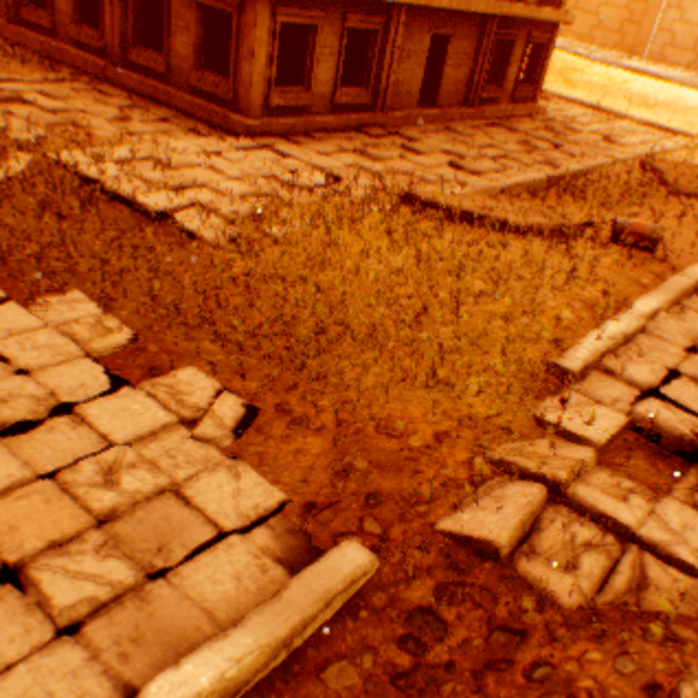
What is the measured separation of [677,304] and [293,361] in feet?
20.9

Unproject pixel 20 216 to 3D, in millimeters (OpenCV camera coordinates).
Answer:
(-5193, -1999, 11727)

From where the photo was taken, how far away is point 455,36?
22.8m

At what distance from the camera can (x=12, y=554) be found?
5.62 m

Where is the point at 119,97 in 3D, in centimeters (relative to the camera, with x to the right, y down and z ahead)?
(-569, -608, 1878)

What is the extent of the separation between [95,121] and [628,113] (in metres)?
25.6

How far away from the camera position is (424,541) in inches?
249

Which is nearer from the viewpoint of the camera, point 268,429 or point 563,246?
point 268,429

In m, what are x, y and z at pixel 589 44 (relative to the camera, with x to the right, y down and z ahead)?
(16.43, -20.11, 50.51)

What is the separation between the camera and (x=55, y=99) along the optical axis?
1780 centimetres

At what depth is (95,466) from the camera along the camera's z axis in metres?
6.66

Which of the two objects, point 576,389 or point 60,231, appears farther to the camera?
point 60,231

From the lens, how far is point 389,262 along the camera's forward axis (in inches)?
412

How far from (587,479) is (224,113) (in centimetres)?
1397

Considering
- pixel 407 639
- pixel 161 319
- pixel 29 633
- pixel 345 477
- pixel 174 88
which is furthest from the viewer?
pixel 174 88

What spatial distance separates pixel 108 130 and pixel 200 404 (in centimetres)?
1041

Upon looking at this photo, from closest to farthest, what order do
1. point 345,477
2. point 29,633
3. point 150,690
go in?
point 150,690 → point 29,633 → point 345,477

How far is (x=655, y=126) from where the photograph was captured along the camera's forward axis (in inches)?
1218

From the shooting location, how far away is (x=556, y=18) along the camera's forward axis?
2630 cm

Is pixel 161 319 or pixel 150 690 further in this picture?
pixel 161 319

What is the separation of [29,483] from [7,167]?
8.12 meters

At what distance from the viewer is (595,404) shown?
7.84 m

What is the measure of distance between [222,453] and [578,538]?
364 centimetres
